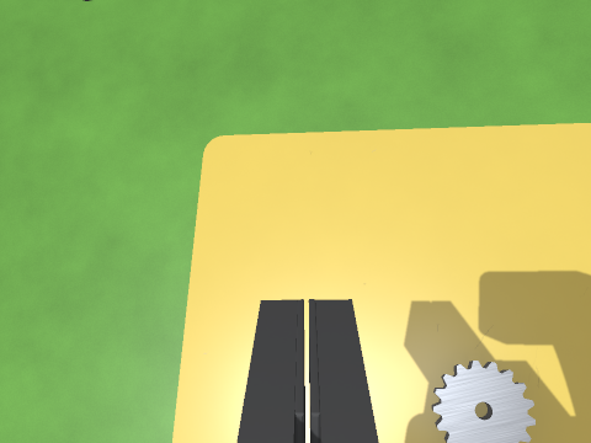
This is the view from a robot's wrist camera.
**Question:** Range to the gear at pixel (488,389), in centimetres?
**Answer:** 23.3

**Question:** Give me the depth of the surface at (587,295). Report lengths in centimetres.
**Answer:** 24.8

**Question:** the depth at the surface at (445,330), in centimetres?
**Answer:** 25.7

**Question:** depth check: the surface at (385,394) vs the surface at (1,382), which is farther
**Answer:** surface at (1,382)

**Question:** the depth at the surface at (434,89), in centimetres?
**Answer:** 29.4

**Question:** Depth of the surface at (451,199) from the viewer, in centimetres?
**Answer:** 27.4

